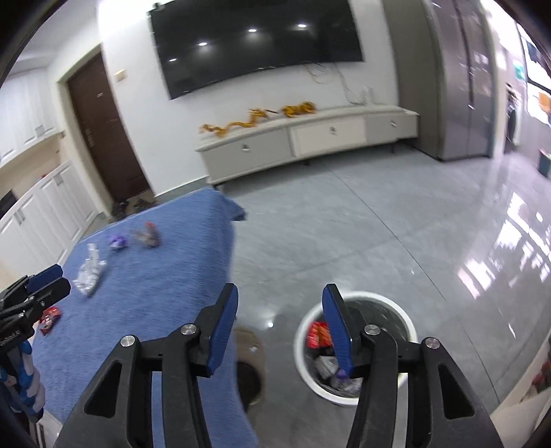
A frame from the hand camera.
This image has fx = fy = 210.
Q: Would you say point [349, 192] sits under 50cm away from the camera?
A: no
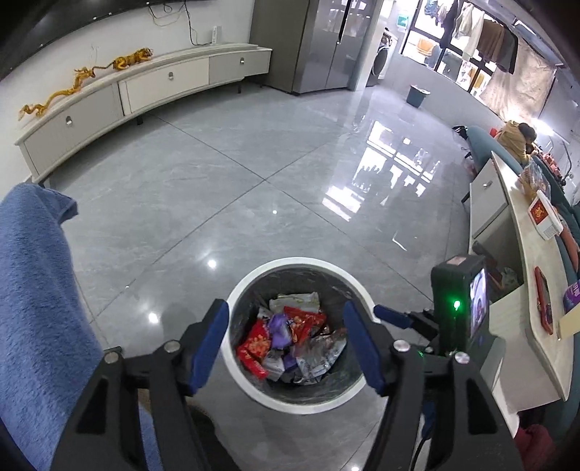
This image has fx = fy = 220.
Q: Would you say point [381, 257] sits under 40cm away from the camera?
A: no
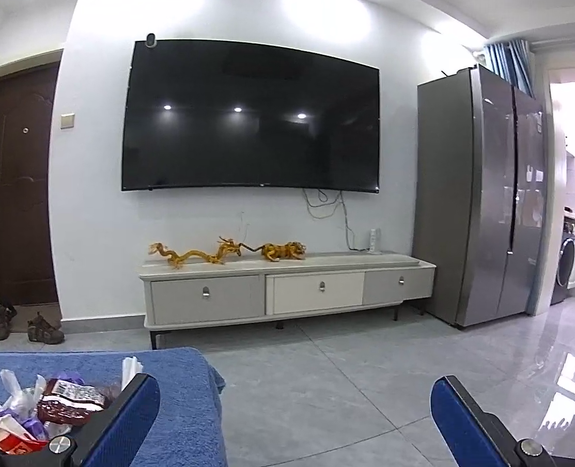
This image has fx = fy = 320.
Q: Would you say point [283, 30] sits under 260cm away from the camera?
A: yes
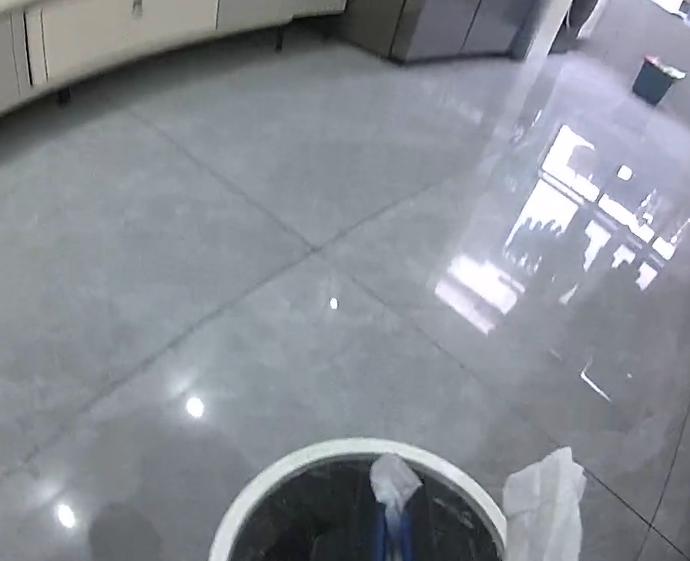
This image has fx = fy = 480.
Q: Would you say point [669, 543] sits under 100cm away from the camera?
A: yes
